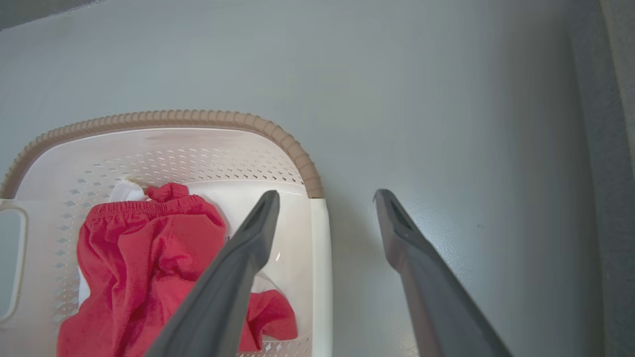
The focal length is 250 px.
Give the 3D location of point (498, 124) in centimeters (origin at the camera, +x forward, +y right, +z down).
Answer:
(26.6, 20.2, -6.0)

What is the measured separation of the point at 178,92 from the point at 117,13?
0.224 m

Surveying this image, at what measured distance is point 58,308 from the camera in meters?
0.219

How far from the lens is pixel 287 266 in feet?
0.892

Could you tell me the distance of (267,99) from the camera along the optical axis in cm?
32.2

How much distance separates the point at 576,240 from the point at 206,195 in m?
0.393

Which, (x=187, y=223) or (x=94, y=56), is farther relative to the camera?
(x=94, y=56)

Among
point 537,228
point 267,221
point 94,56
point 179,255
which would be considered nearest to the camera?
point 267,221

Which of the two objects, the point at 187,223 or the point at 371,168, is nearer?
the point at 187,223

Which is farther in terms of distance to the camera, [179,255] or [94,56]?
[94,56]

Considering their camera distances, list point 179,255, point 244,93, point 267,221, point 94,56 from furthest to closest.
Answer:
point 94,56 > point 244,93 > point 179,255 > point 267,221

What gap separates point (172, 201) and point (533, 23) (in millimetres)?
462

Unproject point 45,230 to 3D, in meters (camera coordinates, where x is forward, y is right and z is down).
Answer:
(0.216, -0.254, 0.049)

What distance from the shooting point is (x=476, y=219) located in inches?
9.97

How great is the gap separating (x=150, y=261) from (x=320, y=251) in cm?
16.1

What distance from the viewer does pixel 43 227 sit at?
0.215 meters

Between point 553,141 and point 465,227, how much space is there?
0.445 feet

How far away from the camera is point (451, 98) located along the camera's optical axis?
28.0 cm

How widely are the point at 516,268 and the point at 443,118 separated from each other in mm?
173

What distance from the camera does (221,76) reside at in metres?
0.341

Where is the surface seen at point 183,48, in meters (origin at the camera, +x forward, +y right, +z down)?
(0.362, -0.202, -0.197)

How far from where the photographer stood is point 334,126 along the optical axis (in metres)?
0.298

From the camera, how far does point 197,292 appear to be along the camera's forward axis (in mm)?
63
